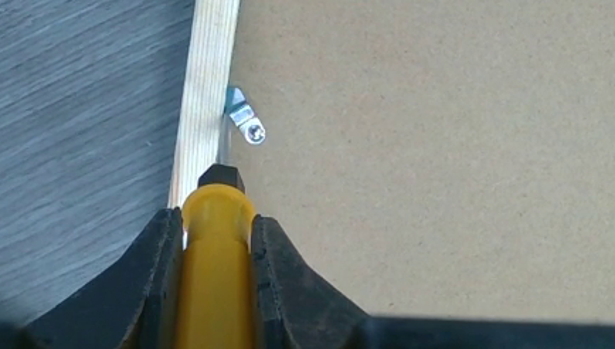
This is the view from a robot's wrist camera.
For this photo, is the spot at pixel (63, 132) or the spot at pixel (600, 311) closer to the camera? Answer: the spot at pixel (63, 132)
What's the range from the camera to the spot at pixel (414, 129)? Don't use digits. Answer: twenty-four centimetres
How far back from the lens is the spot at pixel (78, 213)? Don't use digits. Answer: twenty-three centimetres
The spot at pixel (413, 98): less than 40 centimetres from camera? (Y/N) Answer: Y
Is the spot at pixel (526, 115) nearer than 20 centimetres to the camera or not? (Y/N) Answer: N
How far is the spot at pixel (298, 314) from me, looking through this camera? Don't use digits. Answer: nine centimetres
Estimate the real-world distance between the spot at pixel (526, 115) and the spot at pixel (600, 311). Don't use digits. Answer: nine centimetres
